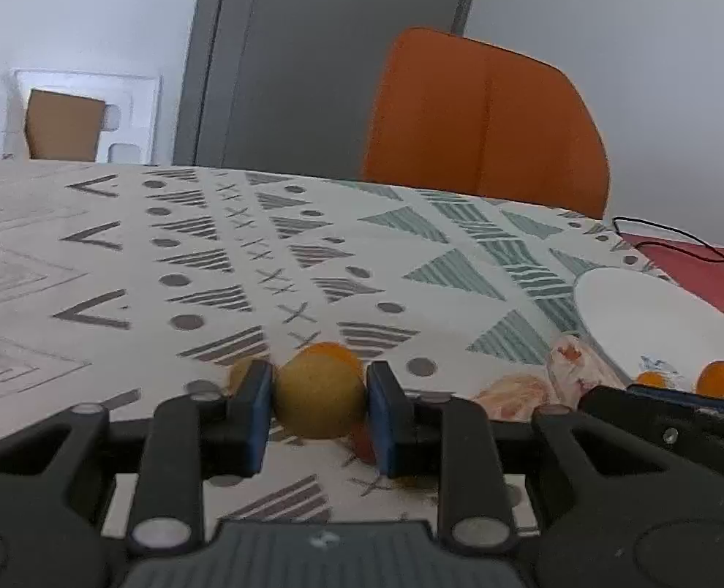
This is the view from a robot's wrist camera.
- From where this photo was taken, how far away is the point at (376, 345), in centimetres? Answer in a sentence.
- The z-distance from the camera to the point at (376, 345) is 31.6 centimetres.
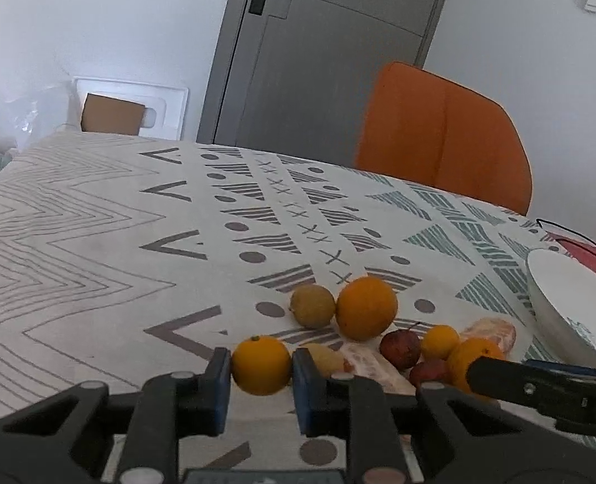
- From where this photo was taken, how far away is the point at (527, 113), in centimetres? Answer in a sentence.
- The z-distance from the camera to the point at (527, 113) is 114.8 centimetres.
